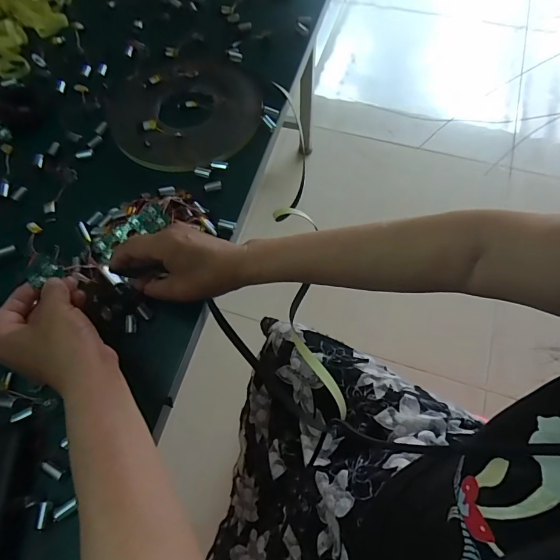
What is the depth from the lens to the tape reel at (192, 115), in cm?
50.9
